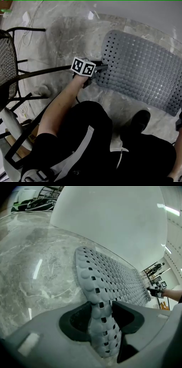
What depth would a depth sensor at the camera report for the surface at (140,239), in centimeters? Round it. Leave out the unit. 24
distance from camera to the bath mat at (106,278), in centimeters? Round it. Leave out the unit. 14
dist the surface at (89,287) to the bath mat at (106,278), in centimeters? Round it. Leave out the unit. 6
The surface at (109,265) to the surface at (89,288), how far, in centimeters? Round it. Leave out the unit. 12
